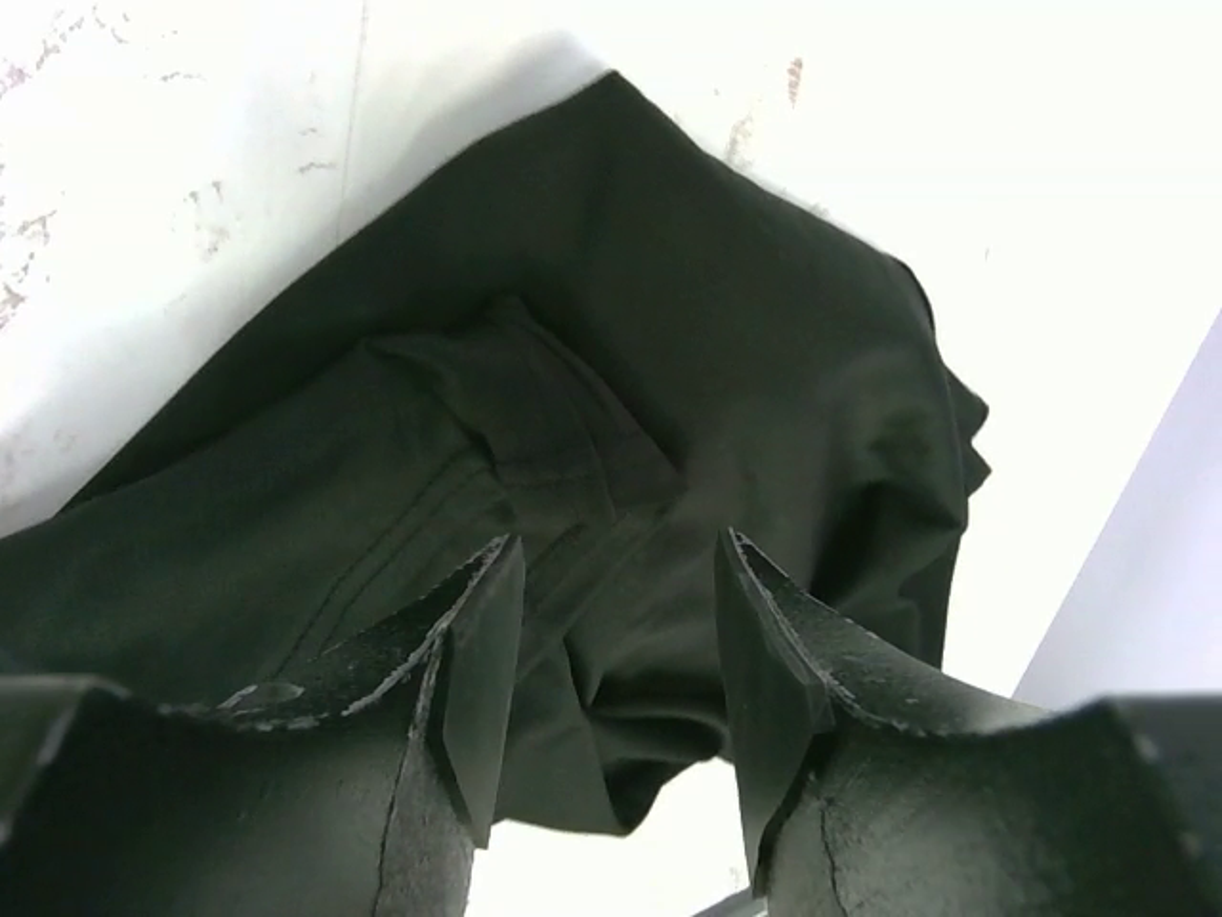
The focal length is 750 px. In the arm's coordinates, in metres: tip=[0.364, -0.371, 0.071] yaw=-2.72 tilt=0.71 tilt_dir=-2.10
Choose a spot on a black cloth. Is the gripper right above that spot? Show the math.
Black cloth: at (592, 344)
Going straight down, the gripper lands at: (530, 485)
Offset right in the image ≈ 0.020 m
Offset up in the image ≈ 0.028 m
Image right, in the arm's axes = (cos(yaw), sin(yaw)) = (cos(-2.72), sin(-2.72)) = (-0.912, -0.409)
Image up, in the arm's axes = (-sin(yaw), cos(yaw)) = (0.409, -0.912)
Move = offset right × image right + offset up × image up = 0.020 × (-0.912, -0.409) + 0.028 × (0.409, -0.912) = (-0.007, -0.034) m
Goal = tip + move = (0.364, -0.371) + (-0.007, -0.034) = (0.357, -0.405) m
Length of the move = √((-0.007)² + (-0.034)²) = 0.035 m
Lined up (within 0.02 m)? 0.035 ≥ 0.02, so no
